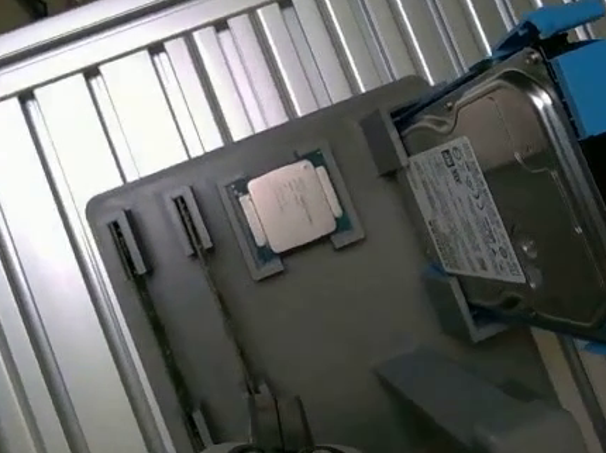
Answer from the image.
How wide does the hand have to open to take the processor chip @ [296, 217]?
0.039 m

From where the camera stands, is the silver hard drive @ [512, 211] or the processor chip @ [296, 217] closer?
the silver hard drive

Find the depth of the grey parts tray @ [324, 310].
0.306 m

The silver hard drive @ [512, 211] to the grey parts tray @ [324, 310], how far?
0.128 m

